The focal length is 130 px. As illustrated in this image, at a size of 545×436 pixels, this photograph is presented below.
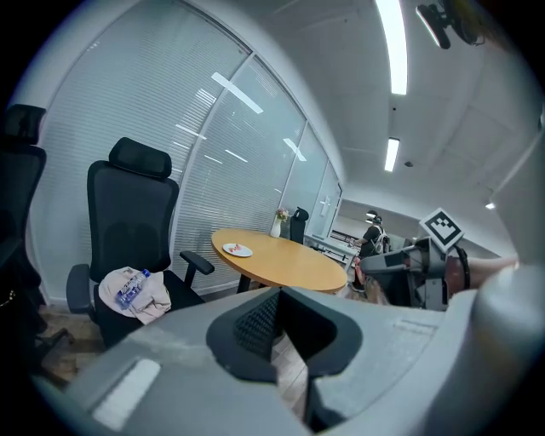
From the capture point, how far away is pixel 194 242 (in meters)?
0.943

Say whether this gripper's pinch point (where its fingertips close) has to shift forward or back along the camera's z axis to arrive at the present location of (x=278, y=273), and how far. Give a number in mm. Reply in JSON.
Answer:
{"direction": "forward", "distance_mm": 426}

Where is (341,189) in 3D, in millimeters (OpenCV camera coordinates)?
(2067, -932, 3626)

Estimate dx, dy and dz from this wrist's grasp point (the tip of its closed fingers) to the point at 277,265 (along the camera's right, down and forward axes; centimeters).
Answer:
(0.5, 17.7, 51.7)

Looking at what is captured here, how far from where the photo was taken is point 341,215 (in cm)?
444.3

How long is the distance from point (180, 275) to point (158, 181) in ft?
2.559

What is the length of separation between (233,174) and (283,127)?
0.840 m

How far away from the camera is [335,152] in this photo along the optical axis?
2553 mm

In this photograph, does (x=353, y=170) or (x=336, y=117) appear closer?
(x=336, y=117)

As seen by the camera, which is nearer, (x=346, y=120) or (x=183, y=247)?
(x=183, y=247)

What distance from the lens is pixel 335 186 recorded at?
122.86 inches

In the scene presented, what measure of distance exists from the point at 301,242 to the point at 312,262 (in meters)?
0.999

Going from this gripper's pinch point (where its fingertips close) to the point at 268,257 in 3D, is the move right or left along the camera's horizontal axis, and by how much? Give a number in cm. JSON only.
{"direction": "left", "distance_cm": 4.1}

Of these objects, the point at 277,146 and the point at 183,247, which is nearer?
the point at 183,247

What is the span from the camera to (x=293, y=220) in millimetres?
1612

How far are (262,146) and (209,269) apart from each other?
115.2 cm

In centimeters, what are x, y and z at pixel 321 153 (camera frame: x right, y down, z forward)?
(83.5, -117.9, 206.5)

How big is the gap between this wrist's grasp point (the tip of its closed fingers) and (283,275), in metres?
0.467

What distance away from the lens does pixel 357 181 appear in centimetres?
368.4

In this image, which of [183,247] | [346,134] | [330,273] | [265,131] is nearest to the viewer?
[330,273]

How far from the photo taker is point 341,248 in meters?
1.954

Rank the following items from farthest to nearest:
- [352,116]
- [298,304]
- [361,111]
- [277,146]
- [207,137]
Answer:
[352,116]
[361,111]
[277,146]
[207,137]
[298,304]

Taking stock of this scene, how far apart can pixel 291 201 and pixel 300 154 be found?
0.657 metres

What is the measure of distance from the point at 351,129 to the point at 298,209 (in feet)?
8.070

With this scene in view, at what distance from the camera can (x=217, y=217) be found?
1.043 metres

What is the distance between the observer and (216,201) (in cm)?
99.9

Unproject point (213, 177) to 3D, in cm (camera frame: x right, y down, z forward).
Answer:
(-47.7, -33.0, 91.9)
